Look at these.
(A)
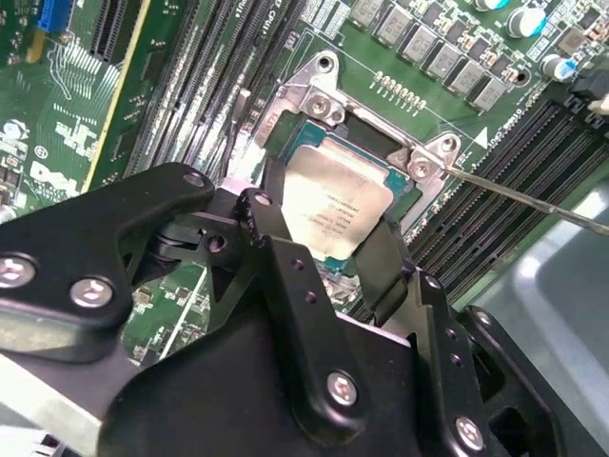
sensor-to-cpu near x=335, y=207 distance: 14.8 centimetres.
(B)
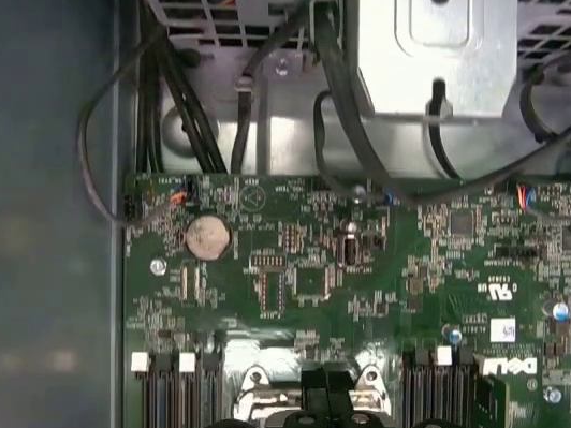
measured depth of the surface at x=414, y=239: 20.6 centimetres.
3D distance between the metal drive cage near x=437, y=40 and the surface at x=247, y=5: 8.3 centimetres.
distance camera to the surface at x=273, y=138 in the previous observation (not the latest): 14.7 centimetres.
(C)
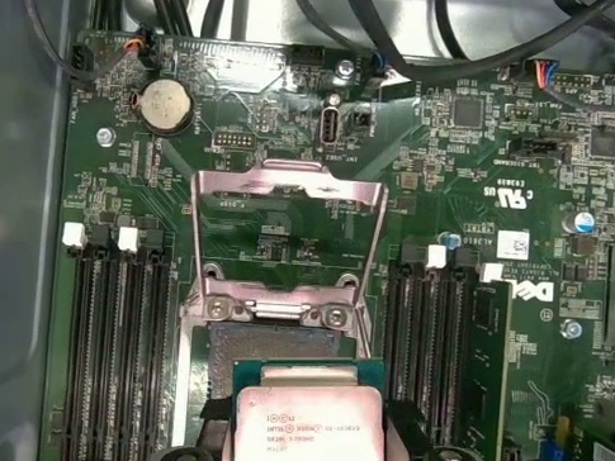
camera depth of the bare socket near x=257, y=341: 19.9 centimetres.
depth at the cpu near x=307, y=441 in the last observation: 14.2 centimetres.
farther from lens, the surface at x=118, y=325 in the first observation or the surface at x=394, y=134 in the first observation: The surface at x=394, y=134 in the first observation.
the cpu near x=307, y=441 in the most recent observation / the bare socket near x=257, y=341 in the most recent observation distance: 6.3 centimetres.
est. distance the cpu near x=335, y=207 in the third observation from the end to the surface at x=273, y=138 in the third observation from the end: 3.6 centimetres.
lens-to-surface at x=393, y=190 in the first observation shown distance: 15.2 centimetres.
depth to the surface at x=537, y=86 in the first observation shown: 13.4 centimetres.
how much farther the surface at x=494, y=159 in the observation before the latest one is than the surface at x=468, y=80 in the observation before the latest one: 9.7 centimetres.
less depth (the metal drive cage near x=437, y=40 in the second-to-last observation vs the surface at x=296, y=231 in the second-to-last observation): The metal drive cage near x=437, y=40 in the second-to-last observation.
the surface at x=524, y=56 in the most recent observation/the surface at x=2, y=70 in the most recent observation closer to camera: The surface at x=2, y=70 in the most recent observation.
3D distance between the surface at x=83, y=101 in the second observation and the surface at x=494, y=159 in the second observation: 19.7 centimetres.
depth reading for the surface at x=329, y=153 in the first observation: 14.1 centimetres.
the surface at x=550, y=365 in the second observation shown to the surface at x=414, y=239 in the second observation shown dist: 9.5 centimetres.
